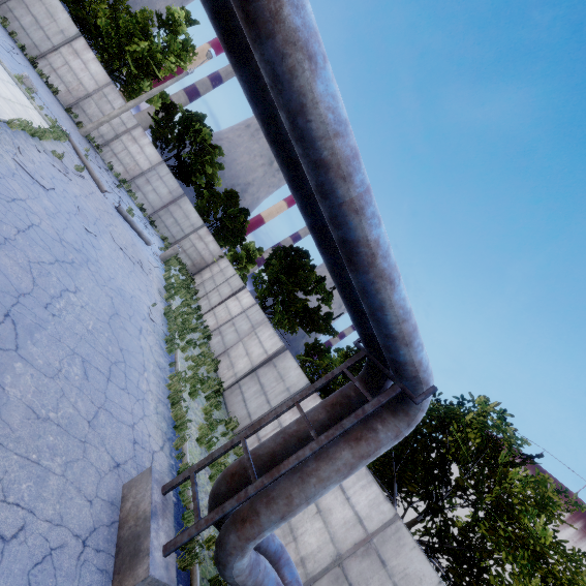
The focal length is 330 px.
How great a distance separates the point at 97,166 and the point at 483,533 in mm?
26260

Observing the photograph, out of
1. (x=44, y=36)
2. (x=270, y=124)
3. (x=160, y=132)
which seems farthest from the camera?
(x=160, y=132)

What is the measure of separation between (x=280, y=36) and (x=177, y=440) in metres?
8.66

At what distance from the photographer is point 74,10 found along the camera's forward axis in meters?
25.9

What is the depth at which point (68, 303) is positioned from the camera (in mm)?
7639

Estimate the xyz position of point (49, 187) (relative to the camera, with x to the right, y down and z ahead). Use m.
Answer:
(-7.98, -3.43, 10.83)

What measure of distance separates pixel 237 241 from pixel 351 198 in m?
31.9

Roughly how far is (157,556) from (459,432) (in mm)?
10780

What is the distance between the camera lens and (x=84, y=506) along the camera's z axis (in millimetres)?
4575

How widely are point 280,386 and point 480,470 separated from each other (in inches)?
299

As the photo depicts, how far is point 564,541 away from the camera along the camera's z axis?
10176 millimetres

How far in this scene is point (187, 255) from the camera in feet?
97.7

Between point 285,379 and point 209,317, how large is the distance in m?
9.89

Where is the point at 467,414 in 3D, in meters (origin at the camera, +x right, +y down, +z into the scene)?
(6.32, 4.43, 11.90)

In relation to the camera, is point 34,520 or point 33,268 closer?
point 34,520

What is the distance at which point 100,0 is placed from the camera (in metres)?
26.3

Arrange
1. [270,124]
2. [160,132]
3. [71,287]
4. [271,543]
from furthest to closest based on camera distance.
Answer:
[160,132] → [71,287] → [271,543] → [270,124]

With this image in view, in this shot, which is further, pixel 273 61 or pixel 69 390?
pixel 69 390

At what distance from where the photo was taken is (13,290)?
6.10 metres

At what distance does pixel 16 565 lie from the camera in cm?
335

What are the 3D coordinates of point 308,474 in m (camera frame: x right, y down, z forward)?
(0.24, 2.83, 5.04)

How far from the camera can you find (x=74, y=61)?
22686 millimetres

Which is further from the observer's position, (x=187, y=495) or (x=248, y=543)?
(x=187, y=495)
